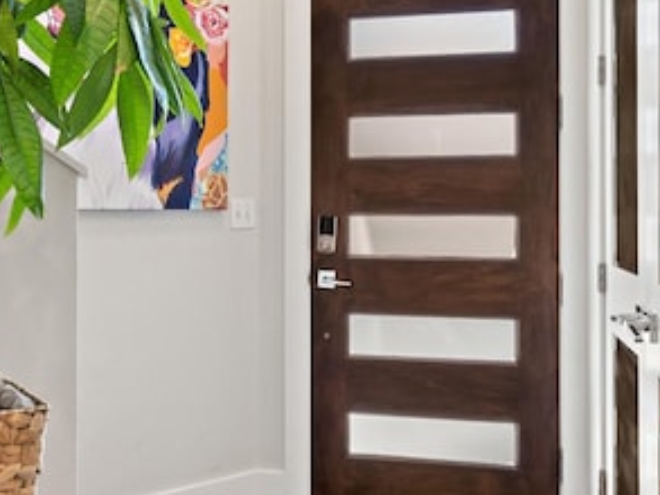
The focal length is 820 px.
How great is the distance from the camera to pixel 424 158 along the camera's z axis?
2.99m

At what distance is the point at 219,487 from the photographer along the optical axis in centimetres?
302

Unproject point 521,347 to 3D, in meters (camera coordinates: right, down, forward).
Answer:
(0.67, 0.35, 2.98)

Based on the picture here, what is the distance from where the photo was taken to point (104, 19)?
89 centimetres

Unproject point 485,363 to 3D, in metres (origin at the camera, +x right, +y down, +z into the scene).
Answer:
(0.54, 0.41, 3.00)

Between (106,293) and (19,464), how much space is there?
1.72 metres

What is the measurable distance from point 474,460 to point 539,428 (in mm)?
256

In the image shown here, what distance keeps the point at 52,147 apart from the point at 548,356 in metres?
2.09

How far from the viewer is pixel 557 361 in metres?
2.95

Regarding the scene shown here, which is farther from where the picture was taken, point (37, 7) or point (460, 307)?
point (460, 307)

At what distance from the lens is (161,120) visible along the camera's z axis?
3.59 feet

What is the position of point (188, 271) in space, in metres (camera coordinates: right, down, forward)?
(-0.51, 0.08, 2.92)

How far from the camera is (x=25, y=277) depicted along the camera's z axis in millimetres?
1386

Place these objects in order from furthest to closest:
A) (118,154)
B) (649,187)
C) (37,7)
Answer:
(118,154) → (649,187) → (37,7)

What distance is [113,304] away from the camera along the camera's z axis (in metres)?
2.74

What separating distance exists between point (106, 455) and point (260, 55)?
5.02 ft

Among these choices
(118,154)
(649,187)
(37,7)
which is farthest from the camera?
(118,154)

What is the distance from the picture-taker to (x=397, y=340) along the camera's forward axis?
3.05m

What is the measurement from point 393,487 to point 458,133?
1299mm

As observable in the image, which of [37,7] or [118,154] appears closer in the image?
[37,7]

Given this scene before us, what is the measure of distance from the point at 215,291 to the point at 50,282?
1599mm

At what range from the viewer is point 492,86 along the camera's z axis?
294 cm

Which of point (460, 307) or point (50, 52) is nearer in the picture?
point (50, 52)
